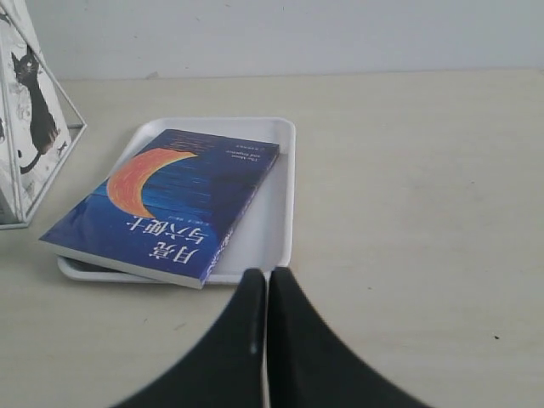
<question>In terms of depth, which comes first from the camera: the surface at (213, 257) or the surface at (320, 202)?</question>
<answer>The surface at (213, 257)</answer>
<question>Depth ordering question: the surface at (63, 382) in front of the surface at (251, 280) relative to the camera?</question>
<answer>No</answer>
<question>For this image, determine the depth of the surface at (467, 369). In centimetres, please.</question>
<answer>26.9 centimetres</answer>
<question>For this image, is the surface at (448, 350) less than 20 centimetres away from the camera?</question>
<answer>No</answer>
